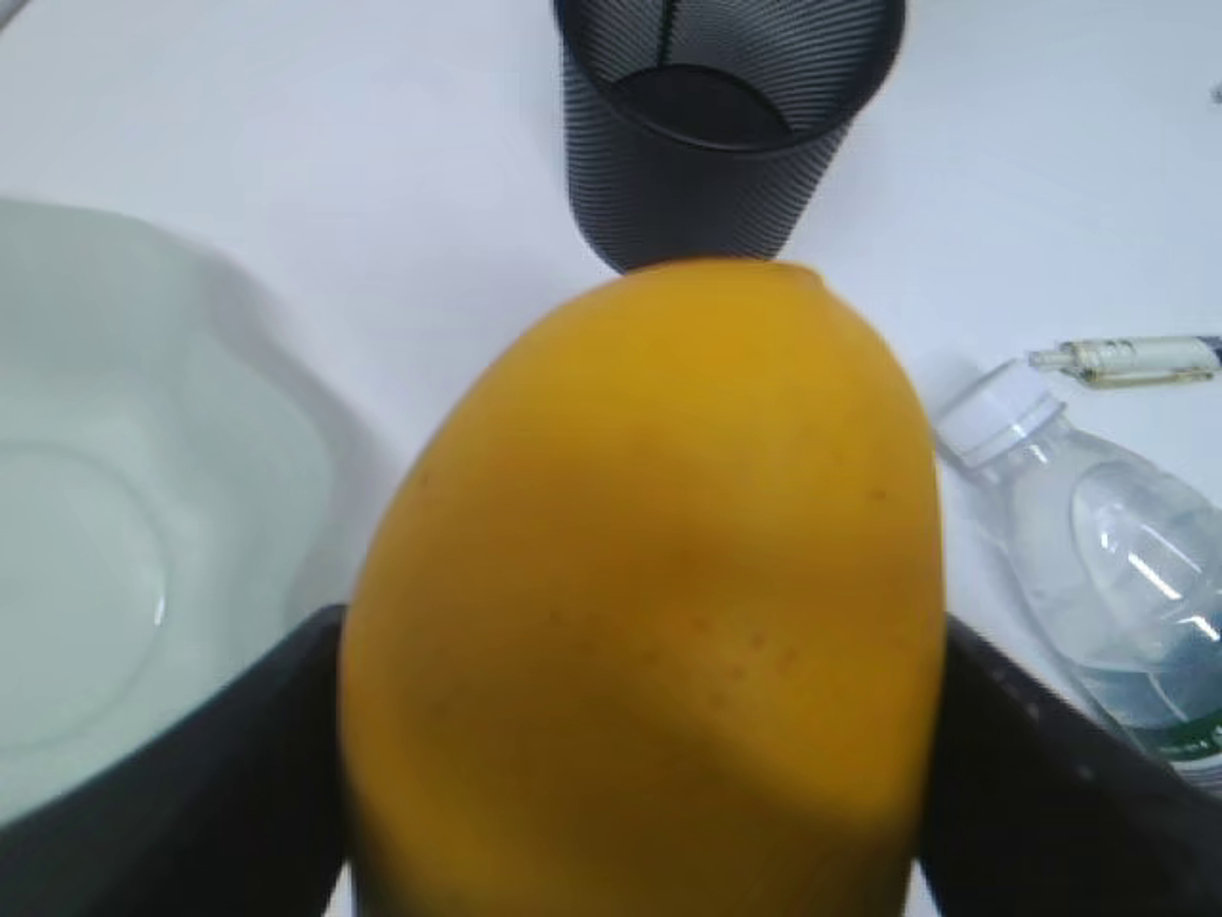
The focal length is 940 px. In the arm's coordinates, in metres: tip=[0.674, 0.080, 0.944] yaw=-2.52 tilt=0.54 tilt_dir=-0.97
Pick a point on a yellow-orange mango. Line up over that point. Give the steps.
Yellow-orange mango: at (650, 612)
Spot straight below the gripper: (629, 672)
Offset right in the image ≈ 0.001 m
Offset up in the image ≈ 0.008 m
Image right, in the arm's axes = (cos(yaw), sin(yaw)) = (cos(-2.52), sin(-2.52)) = (-0.813, -0.582)
Image up, in the arm's axes = (-sin(yaw), cos(yaw)) = (0.582, -0.813)
Move = offset right · image right + offset up · image up = 0.001 · (-0.813, -0.582) + 0.008 · (0.582, -0.813) = (0.004, -0.007) m
New position = tip + move = (0.674, 0.080) + (0.004, -0.007) = (0.678, 0.073) m
Distance to move = √(0.004² + (-0.007)²) = 0.008 m
Lined up before the move (within 0.02 m)? 0.008 < 0.02, so yes
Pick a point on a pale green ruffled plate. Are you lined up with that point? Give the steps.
Pale green ruffled plate: at (115, 572)
Spot straight below the gripper: (629, 672)
Offset right in the image ≈ -0.146 m
Offset up in the image ≈ 0.015 m
Image right, in the arm's axes = (cos(yaw), sin(yaw)) = (cos(-2.52), sin(-2.52)) = (-0.813, -0.582)
Image up, in the arm's axes = (-sin(yaw), cos(yaw)) = (0.582, -0.813)
Move = offset right · image right + offset up · image up = -0.146 · (-0.813, -0.582) + 0.015 · (0.582, -0.813) = (0.127, 0.073) m
New position = tip + move = (0.674, 0.080) + (0.127, 0.073) = (0.801, 0.153) m
Distance to move = √(0.127² + 0.073²) = 0.146 m
Lined up (within 0.02 m)? 0.146 ≥ 0.02, so no
